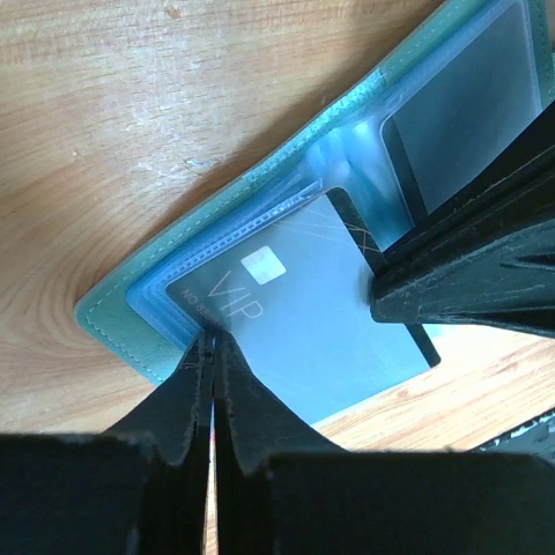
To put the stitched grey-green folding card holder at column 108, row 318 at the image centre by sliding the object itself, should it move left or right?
right
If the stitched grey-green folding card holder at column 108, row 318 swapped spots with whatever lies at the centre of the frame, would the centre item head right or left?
left
